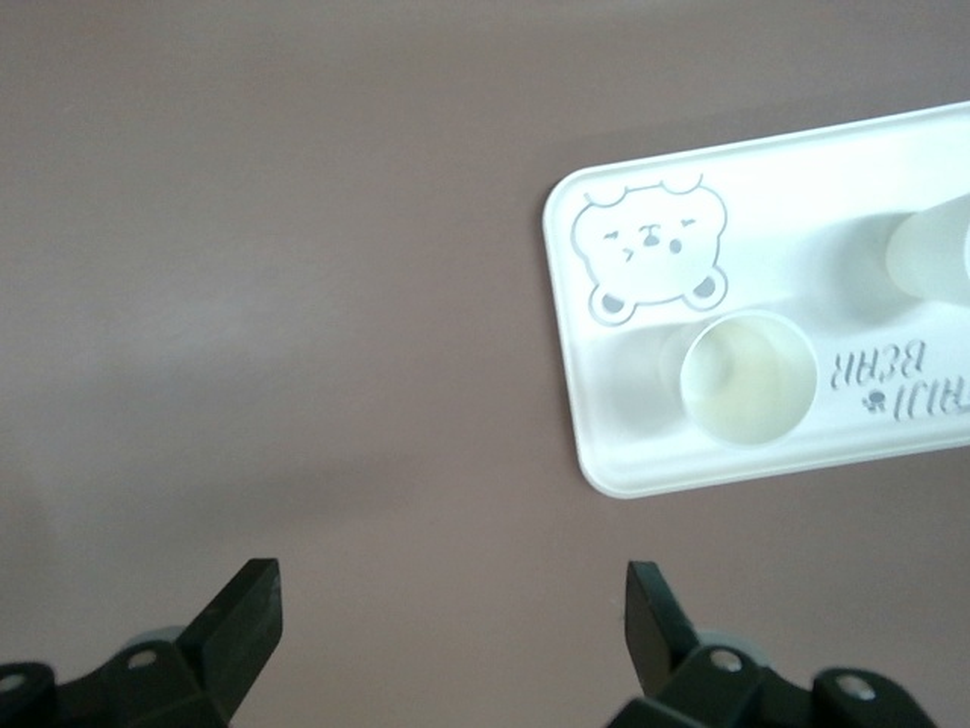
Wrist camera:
Question: With the gripper at the image centre, which of its sides is less likely to bump the cup, right or left?
Answer: left

Question: From the wrist camera's view, which side of the cup faces away from the gripper: left or right?
Answer: right

Question: With sorted(objs, key=lambda o: o.x), would the tray @ (782,220) appear before or after a detection at the image's centre column?
Answer: after

